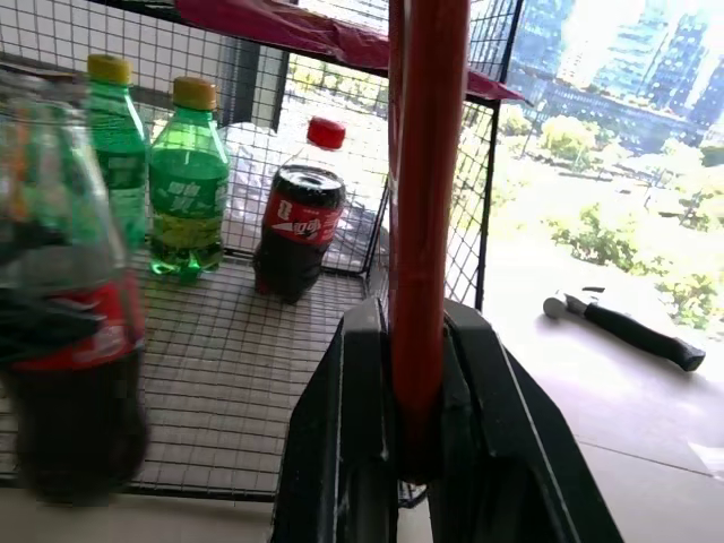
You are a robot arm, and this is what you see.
Tell me which of the point at (320, 278) and the point at (240, 105) is more distant from the lens. Tell me briefly.
Answer:
The point at (240, 105), by depth.
Not the pixel distance, the real one: how far is the point at (320, 278) from the point at (566, 381)? Tell me briefly.
Answer:
About 25.5 cm.
What's the range from the camera to the point at (566, 381)? Answer in a sentence.
Answer:
I'd say 42.3 cm.
